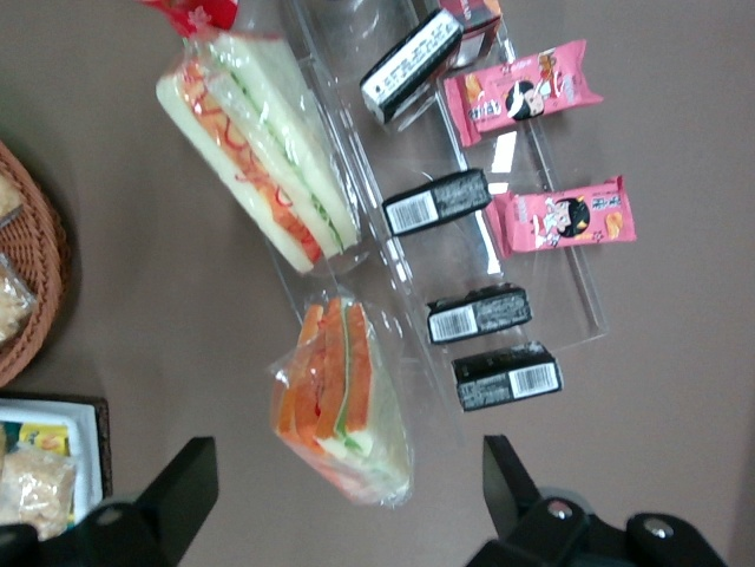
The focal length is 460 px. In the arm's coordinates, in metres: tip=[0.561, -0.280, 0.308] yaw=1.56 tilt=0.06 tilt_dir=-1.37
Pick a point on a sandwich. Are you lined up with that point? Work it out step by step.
Sandwich: at (342, 401)
Going straight down, the gripper lands at: (393, 292)
Gap right in the image ≈ -0.016 m
Gap up in the image ≈ -0.016 m
Image right, in the arm's axes = (cos(yaw), sin(yaw)) = (cos(1.56), sin(1.56)) = (0.011, 1.000)
Image up, in the arm's axes = (-sin(yaw), cos(yaw)) = (-1.000, 0.011)
Move = gap right × image right + gap up × image up = -0.016 × (0.011, 1.000) + (-0.016) × (-1.000, 0.011) = (0.016, -0.016) m
Goal = tip + move = (0.561, -0.280) + (0.016, -0.016) = (0.577, -0.296) m
Distance to move = √(0.016² + (-0.016)²) = 0.023 m
Lined up (within 0.02 m)? 0.023 ≥ 0.02, so no
